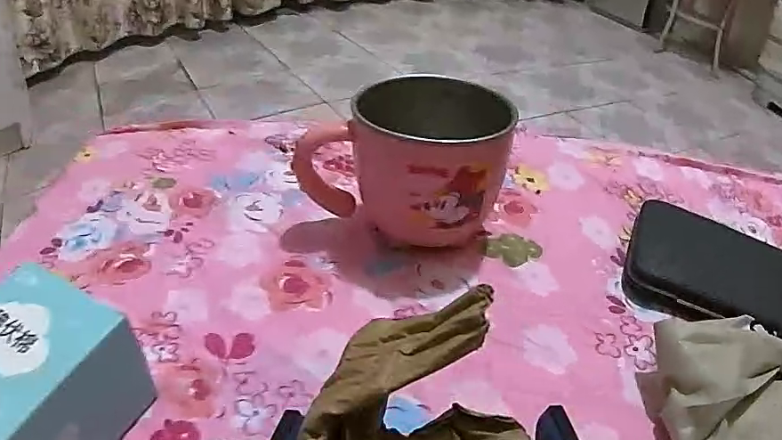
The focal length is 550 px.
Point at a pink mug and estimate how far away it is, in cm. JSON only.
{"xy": [423, 144], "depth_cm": 22.7}
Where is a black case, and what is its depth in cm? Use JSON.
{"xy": [689, 264], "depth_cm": 26.8}
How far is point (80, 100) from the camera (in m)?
1.45
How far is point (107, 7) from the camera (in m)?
1.61
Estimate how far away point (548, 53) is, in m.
1.90
